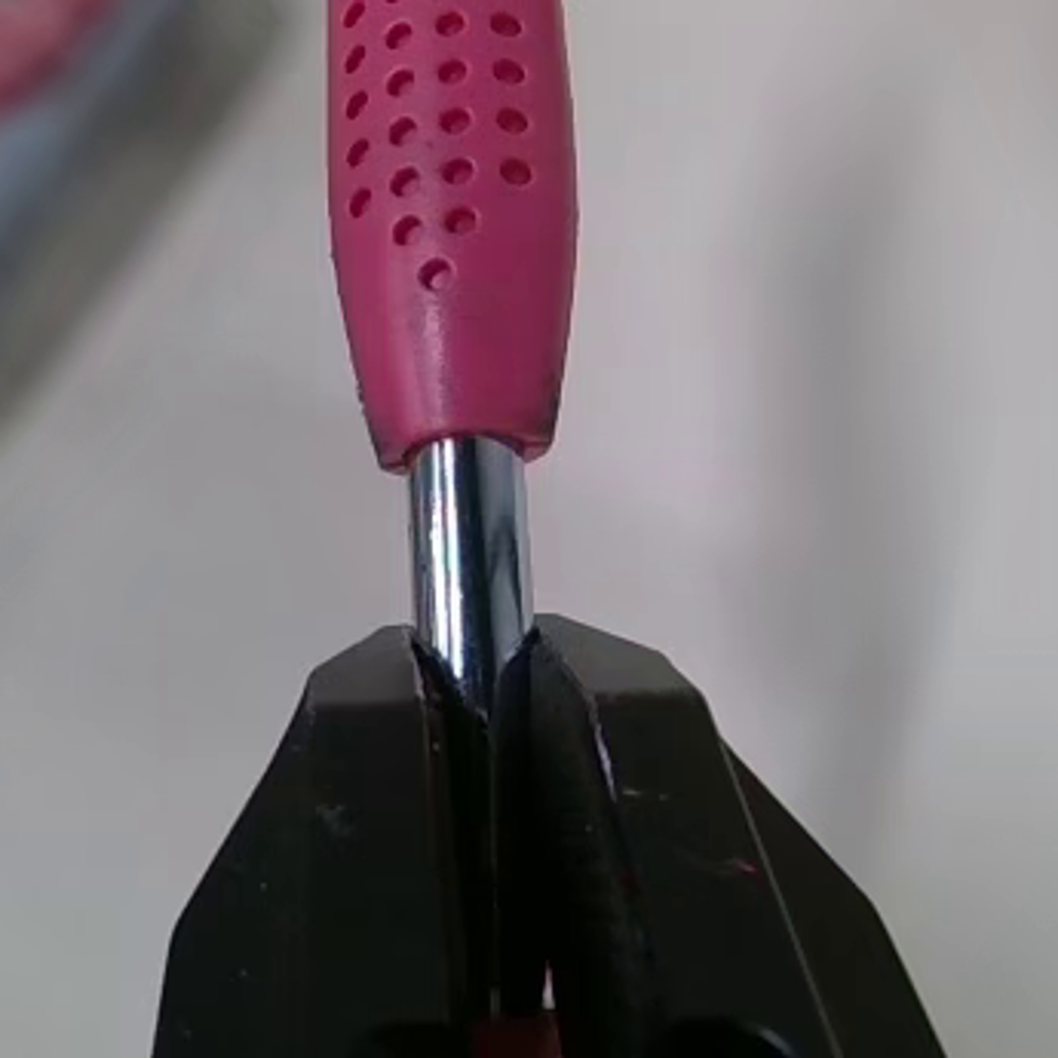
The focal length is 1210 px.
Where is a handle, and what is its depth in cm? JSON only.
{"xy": [449, 72], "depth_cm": 10.9}
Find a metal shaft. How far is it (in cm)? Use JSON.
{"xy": [470, 501], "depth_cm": 9.9}
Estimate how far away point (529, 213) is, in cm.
10.5
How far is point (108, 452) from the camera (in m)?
0.19
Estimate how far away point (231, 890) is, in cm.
6.7
